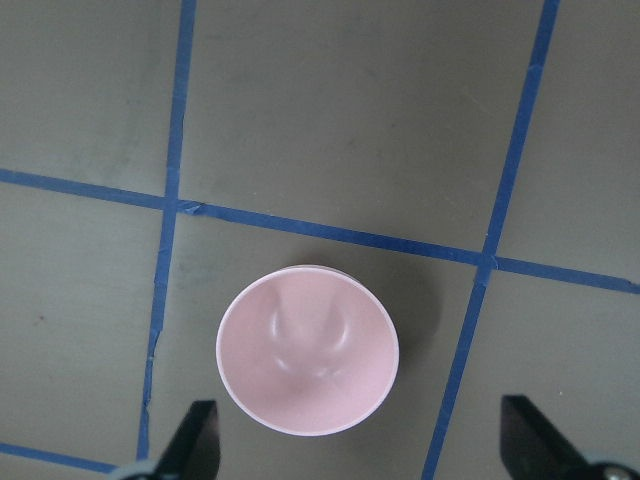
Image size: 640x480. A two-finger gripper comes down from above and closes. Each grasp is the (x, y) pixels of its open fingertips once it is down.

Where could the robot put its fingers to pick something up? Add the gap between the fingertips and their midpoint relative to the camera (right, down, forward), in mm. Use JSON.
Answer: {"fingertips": [[338, 341], [407, 354]], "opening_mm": 50, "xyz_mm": [37, 75, 329]}

